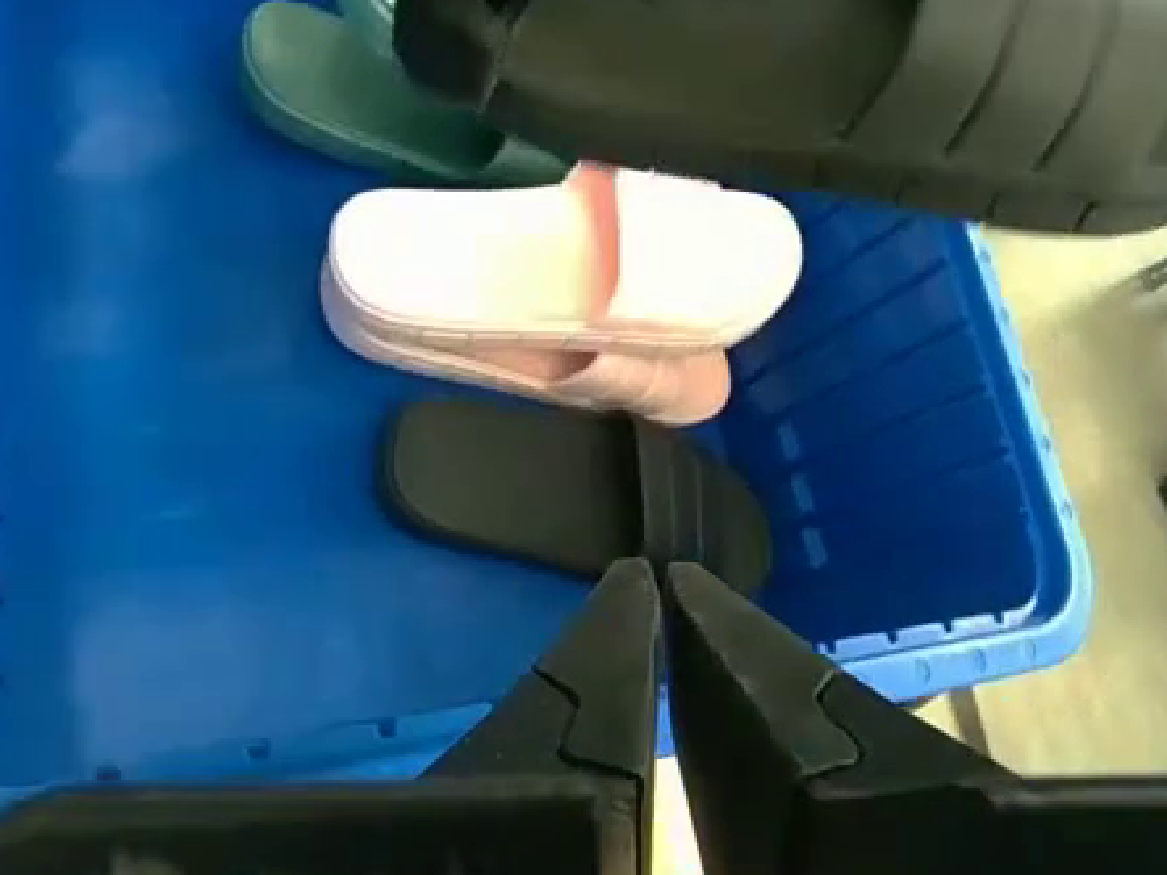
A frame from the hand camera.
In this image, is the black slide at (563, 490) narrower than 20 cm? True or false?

true

